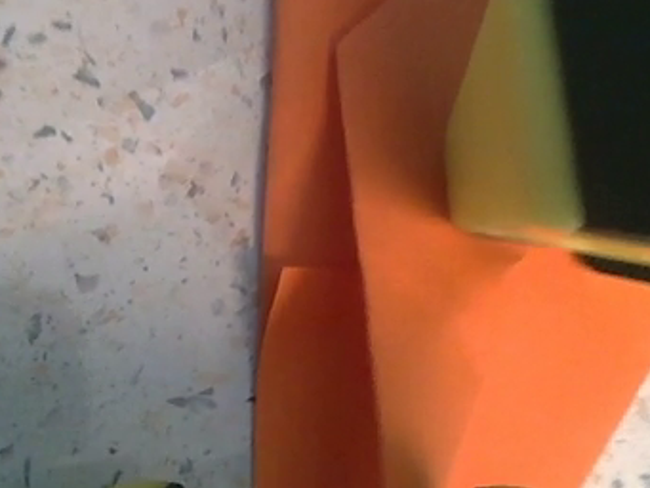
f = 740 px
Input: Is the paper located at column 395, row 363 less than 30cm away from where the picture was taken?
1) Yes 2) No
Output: 1) Yes
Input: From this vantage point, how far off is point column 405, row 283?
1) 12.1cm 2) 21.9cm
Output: 1) 12.1cm
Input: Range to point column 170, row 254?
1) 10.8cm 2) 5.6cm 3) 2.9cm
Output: 1) 10.8cm
